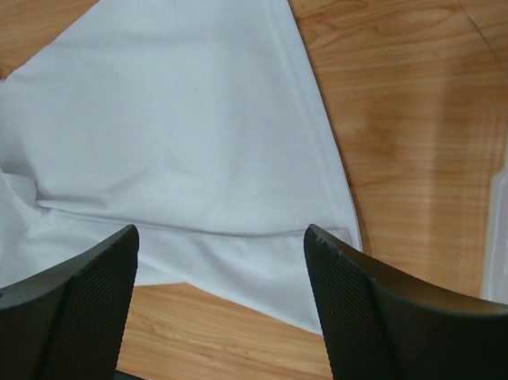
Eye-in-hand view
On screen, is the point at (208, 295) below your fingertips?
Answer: Yes.
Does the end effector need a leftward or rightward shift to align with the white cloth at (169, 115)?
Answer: Left.
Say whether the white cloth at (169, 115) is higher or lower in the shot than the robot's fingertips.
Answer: Higher.
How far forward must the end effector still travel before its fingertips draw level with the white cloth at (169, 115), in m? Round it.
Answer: 0.18 metres.
